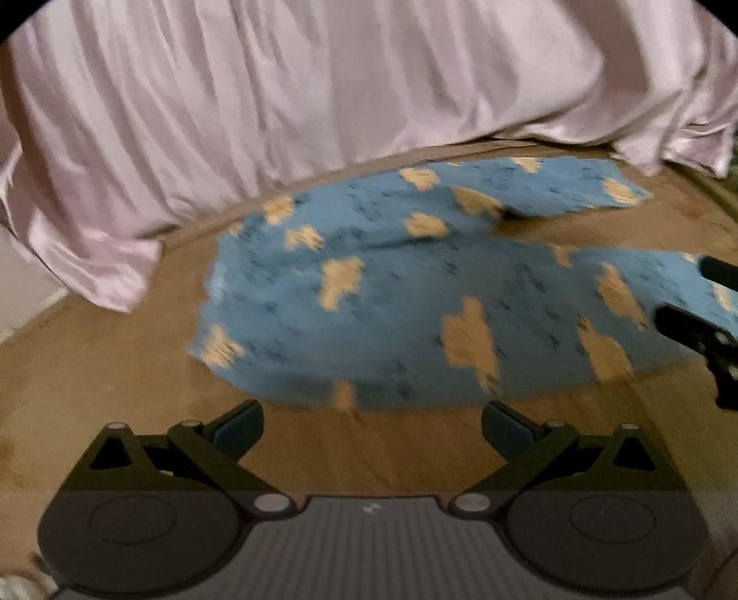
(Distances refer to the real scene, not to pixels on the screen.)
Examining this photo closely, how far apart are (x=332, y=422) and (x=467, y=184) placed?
418mm

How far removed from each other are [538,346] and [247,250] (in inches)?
15.75

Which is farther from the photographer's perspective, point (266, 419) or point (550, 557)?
point (266, 419)

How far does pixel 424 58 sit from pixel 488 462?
546 mm

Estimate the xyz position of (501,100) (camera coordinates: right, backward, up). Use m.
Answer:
(0.220, -0.468, 0.383)

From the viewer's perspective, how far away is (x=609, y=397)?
0.279 meters

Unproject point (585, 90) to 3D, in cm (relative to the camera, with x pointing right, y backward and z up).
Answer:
(36.8, -40.4, 40.4)

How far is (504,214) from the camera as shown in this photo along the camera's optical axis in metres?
0.466

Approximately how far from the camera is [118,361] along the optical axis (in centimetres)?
37.8

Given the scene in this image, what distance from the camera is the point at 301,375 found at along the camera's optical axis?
34.2 cm

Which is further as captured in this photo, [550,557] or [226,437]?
[226,437]

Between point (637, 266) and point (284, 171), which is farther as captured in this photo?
point (284, 171)

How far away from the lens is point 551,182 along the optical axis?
50.9 cm

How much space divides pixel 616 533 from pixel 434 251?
406 millimetres

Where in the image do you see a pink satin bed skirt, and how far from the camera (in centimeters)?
[277, 93], 40.5 centimeters

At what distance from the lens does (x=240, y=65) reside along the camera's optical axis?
1.228 ft

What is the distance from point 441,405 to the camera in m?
0.305

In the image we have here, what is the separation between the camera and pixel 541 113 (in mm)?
463
